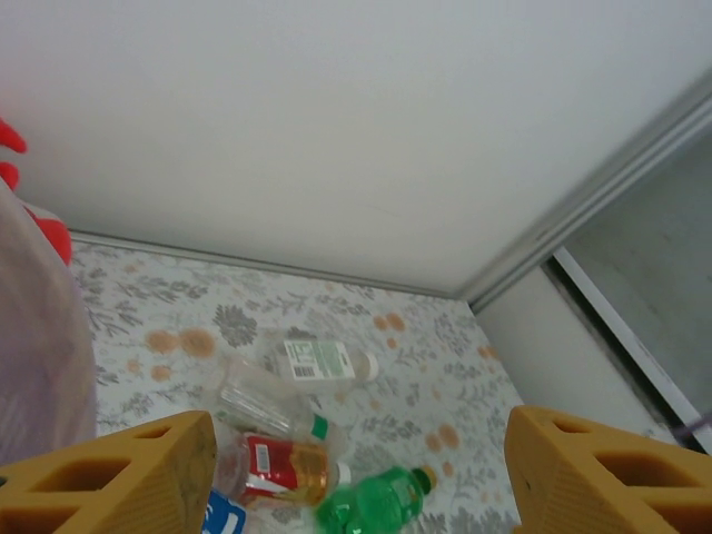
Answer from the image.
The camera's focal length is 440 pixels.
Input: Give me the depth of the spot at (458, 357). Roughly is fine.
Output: Approximately 800 mm.
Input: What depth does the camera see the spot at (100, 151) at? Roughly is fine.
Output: That's 481 mm.
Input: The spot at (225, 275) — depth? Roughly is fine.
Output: Roughly 592 mm.
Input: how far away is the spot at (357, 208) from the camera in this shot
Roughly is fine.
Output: It's roughly 697 mm from the lens.
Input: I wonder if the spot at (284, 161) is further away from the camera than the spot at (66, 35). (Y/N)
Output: Y
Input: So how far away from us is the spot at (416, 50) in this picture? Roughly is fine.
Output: It's 516 mm away.
